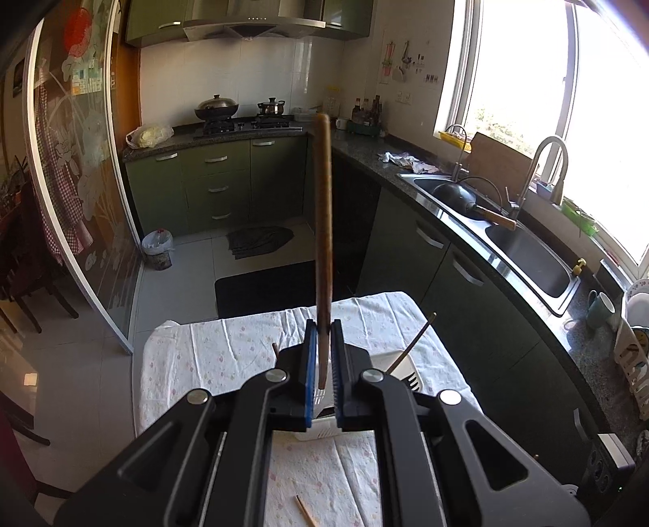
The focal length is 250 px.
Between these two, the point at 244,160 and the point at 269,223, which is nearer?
the point at 244,160

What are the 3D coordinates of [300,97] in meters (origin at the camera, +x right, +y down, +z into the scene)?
(-0.189, -1.478, 1.819)

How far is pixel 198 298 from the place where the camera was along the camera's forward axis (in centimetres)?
138.4

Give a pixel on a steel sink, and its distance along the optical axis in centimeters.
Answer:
[527, 251], 75.0 centimeters

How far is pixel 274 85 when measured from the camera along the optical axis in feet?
5.451

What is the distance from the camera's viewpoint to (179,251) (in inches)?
66.43

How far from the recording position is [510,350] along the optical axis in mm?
516

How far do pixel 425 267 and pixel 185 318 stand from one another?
4.147 feet

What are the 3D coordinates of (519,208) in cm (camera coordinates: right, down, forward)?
(80.2, -23.5, 75.6)

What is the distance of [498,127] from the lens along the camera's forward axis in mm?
946

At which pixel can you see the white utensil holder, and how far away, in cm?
(400, 367), 26.1 cm

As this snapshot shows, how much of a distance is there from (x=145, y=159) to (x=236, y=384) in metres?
1.560

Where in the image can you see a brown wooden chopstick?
(324,226)

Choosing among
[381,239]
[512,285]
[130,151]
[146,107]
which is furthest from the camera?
[146,107]

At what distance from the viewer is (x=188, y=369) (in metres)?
0.370

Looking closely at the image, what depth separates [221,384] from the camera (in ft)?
1.191

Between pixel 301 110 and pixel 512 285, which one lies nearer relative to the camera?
pixel 512 285

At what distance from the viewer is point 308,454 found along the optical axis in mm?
292

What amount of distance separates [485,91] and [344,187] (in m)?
1.055

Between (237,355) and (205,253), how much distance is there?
4.894ft
